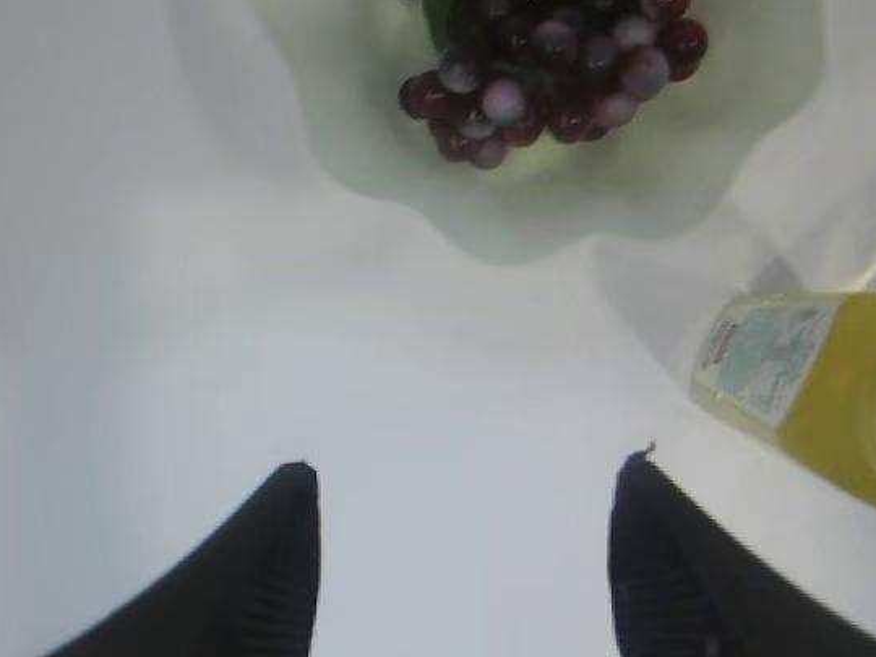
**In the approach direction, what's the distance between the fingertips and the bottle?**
4 in.

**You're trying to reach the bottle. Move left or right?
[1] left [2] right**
[2] right

